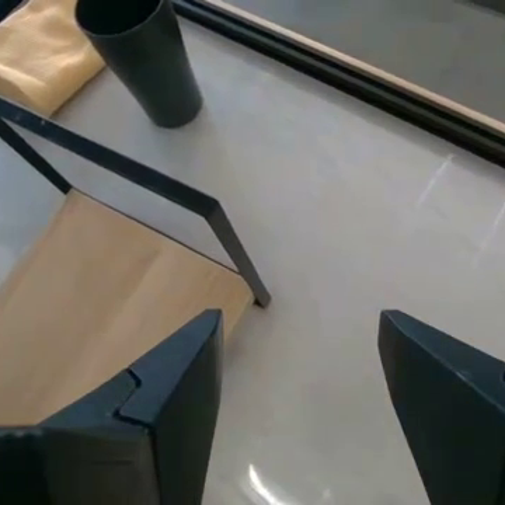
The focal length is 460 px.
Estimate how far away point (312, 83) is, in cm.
46.4
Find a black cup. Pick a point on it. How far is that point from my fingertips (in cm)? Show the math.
Where the fingertips would meet: pixel (314, 330), depth ≈ 10.9 cm
Black cup: pixel (152, 79), depth ≈ 40.1 cm
Forward = object depth - fingertip depth = 40.1 - 10.9 = 29.2 cm
Right of the fingertips ≈ -11.4 cm
Down from the fingertips ≈ -17.0 cm
Straight-line distance = √(forward² + right² + down²) = √(29.2² + (-11.4)² + (-17.0)²) = 35.7 cm
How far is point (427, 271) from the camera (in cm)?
37.7
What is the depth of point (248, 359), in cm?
37.1
